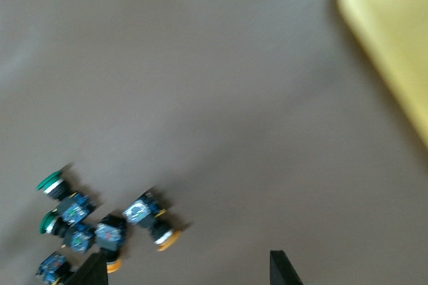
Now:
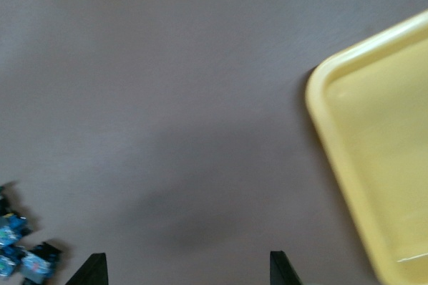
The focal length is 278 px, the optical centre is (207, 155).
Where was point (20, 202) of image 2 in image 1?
[79, 182]
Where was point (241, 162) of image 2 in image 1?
[282, 91]
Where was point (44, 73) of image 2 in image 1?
[73, 52]
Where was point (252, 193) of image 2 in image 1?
[299, 121]
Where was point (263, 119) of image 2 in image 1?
[297, 41]
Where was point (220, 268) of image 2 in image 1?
[281, 203]
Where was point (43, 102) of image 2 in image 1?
[79, 80]
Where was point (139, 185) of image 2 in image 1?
[187, 139]
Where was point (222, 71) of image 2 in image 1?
[247, 2]
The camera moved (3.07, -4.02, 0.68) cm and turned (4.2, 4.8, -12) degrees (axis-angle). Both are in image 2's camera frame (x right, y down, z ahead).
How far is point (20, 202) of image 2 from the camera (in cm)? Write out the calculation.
In image 1: (79, 182)
Lens distortion: small
Corrected for the turn = (79, 182) rotated by (-4.2, -4.8, 12) degrees = (44, 173)
Disparity in y = 173 - 202 = -29 px
Pixels from centre = 173 - 155 = 18 px
Depth = (focal length * move down - pixels from centre * move ahead) / disparity = (278 * (-4.02) - 18 * 0.68) / (-29) = (-1117.56 - 12.24) / (-29) = -1129.8 / (-29) = 39.0 cm
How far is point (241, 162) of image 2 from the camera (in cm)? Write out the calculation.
In image 1: (282, 91)
Lens distortion: small
Corrected for the turn = (282, 91) rotated by (-4.2, -4.8, 12) degrees = (266, 127)
Disparity in y = 127 - 162 = -35 px
Pixels from centre = 127 - 155 = -28 px
Depth = (focal length * move down - pixels from centre * move ahead) / disparity = (278 * (-4.02) - (-28) * 0.68) / (-35) = (-1117.56 - (-19.04)) / (-35) = -1098.52 / (-35) = 31.4 cm
